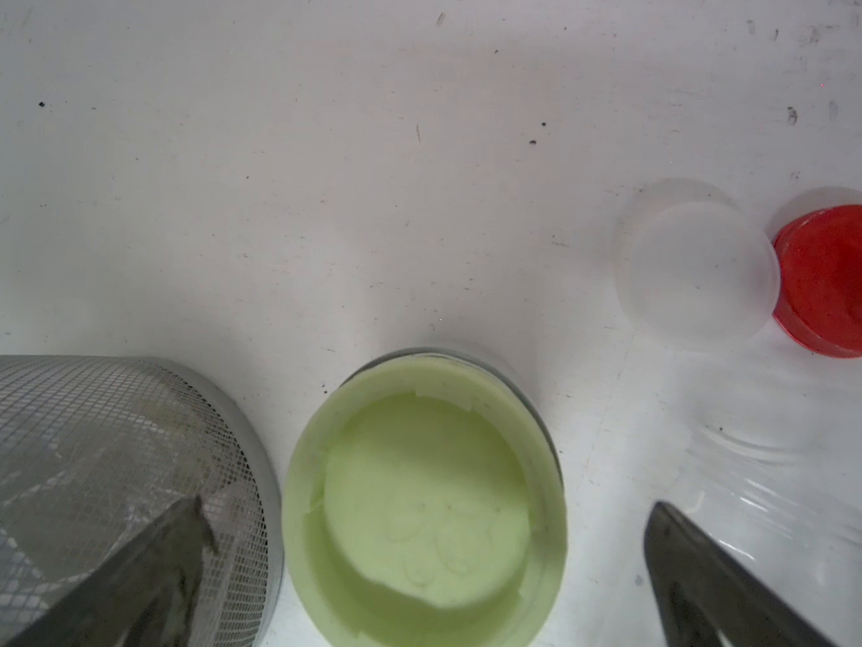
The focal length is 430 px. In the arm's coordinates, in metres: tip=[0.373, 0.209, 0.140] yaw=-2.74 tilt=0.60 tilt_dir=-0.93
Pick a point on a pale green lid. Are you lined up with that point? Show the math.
Pale green lid: at (422, 512)
Spot straight below the gripper: (438, 483)
Gap right in the picture ≈ -0.004 m
Gap up in the picture ≈ -0.008 m
Picture right, in the arm's axes = (cos(yaw), sin(yaw)) = (cos(-2.74), sin(-2.74)) = (-0.920, -0.391)
Picture up, in the arm's axes = (-sin(yaw), cos(yaw)) = (0.391, -0.920)
Move = gap right * picture right + gap up * picture up = -0.004 * (-0.920, -0.391) + (-0.008) * (0.391, -0.920) = (0.001, 0.009) m
Target = tip + move = (0.373, 0.209) + (0.001, 0.009) = (0.374, 0.218) m
Length of the move = sqrt(0.001^2 + 0.009^2) = 0.009 m
Lined up (within 0.02 m)? 0.009 < 0.02, so yes
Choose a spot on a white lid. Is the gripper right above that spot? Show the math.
White lid: at (696, 267)
Spot straight below the gripper: (438, 483)
Gap right in the picture ≈ 0.115 m
Gap up in the picture ≈ 0.071 m
Picture right, in the arm's axes = (cos(yaw), sin(yaw)) = (cos(-2.74), sin(-2.74)) = (-0.920, -0.391)
Picture up, in the arm's axes = (-sin(yaw), cos(yaw)) = (0.391, -0.920)
Move = gap right * picture right + gap up * picture up = 0.115 * (-0.920, -0.391) + 0.071 * (0.391, -0.920) = (-0.078, -0.110) m
Target = tip + move = (0.373, 0.209) + (-0.078, -0.110) = (0.295, 0.099) m
Length of the move = sqrt((-0.078)^2 + (-0.110)^2) = 0.135 m
Lined up (within 0.02 m)? 0.135 >= 0.02, so no
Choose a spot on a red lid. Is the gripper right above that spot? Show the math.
Red lid: at (853, 281)
Spot straight below the gripper: (438, 483)
Gap right in the picture ≈ 0.176 m
Gap up in the picture ≈ 0.063 m
Picture right, in the arm's axes = (cos(yaw), sin(yaw)) = (cos(-2.74), sin(-2.74)) = (-0.920, -0.391)
Picture up, in the arm's axes = (-sin(yaw), cos(yaw)) = (0.391, -0.920)
Move = gap right * picture right + gap up * picture up = 0.176 * (-0.920, -0.391) + 0.063 * (0.391, -0.920) = (-0.137, -0.127) m
Target = tip + move = (0.373, 0.209) + (-0.137, -0.127) = (0.236, 0.082) m
Length of the move = sqrt((-0.137)^2 + (-0.127)^2) = 0.187 m
Lined up (within 0.02 m)? 0.187 >= 0.02, so no
